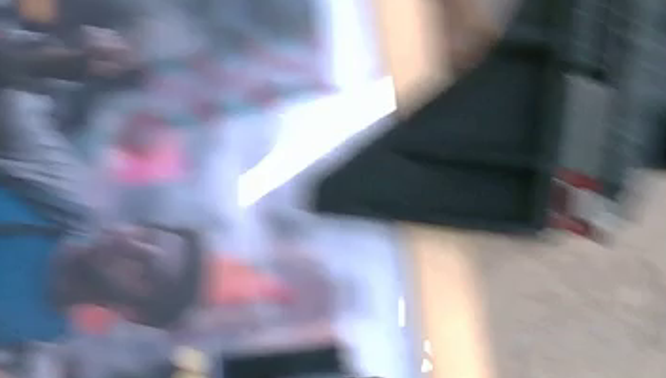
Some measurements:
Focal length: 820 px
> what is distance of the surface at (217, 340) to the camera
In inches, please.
Approximately 11.6 in.
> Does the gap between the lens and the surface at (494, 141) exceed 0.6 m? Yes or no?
No.
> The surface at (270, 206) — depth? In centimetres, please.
Approximately 30.4 cm.
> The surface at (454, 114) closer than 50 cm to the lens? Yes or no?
Yes.
